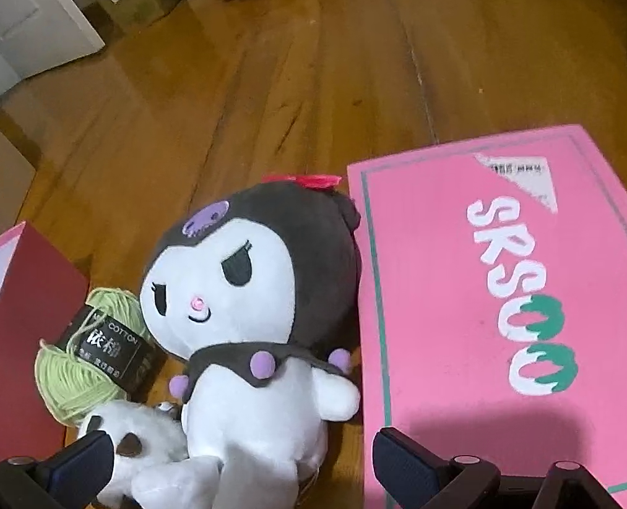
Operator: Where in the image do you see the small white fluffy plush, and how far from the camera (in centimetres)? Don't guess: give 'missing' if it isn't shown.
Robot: column 137, row 446, 24.8 cm
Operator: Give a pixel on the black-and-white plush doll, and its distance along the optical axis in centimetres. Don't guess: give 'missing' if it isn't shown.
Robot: column 260, row 347, 23.8 cm
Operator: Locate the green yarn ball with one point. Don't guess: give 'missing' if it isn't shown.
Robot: column 93, row 359
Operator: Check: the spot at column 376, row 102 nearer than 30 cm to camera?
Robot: no
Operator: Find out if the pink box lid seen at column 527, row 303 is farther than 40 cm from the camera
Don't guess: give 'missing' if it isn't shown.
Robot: no
